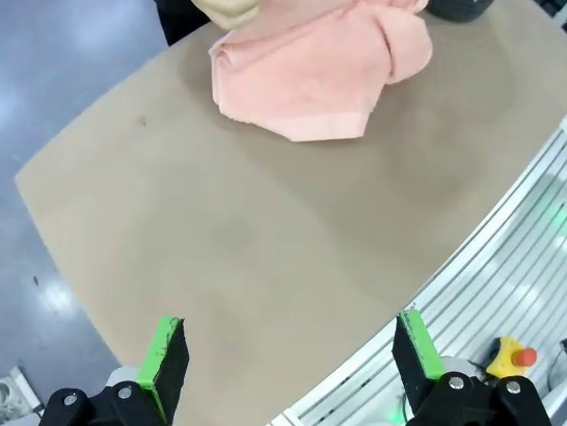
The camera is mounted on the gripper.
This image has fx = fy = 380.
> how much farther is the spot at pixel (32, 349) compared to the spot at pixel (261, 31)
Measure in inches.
32
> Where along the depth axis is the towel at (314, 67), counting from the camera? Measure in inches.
22
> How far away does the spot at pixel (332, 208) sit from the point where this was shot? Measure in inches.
22
